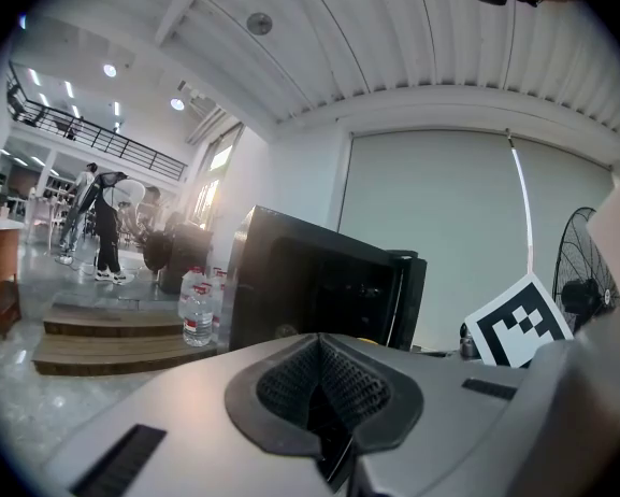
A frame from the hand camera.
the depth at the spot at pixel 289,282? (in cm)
~57.0 centimeters.
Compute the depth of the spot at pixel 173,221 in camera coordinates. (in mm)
~3975 millimeters.
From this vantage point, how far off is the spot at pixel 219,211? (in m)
~2.796 meters.
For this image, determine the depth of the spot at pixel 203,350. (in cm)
~113.8 centimeters.
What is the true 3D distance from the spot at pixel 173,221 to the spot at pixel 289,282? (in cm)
~527.6 centimeters.
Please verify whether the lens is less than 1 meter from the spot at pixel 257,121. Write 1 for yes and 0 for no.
0
